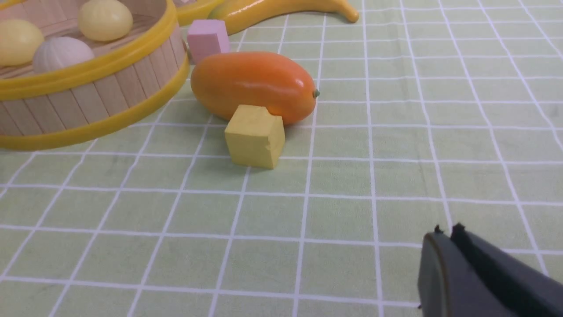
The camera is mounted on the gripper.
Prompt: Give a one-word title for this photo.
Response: Tabletop

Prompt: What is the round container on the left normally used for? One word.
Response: Storage

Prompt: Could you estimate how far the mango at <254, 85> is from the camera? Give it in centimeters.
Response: 32.1 cm.

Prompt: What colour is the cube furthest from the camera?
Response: The furthest cube is pink.

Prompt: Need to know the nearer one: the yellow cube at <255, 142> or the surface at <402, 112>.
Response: The yellow cube at <255, 142>.

